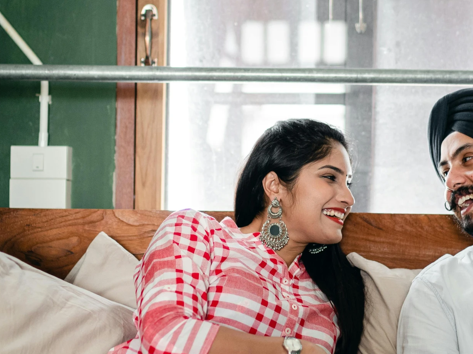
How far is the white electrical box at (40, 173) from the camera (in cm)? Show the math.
Edges: (10, 176), (72, 176)
Actual span ≈ 18.1 cm
Span in the image = 72 - 10 = 62 px
Focal length ≈ 620 px
Depth = focal length × actual span / span in the image = 620 × 18.1 / 62 = 181.0 cm
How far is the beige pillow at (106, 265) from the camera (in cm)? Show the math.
Edges: (65, 277), (136, 307)
Actual span ≈ 17.4 cm
Span in the image = √((136 - 65)² + (307 - 277)²) = 77 px
Depth = focal length × actual span / span in the image = 620 × 17.4 / 77 = 140.1 cm
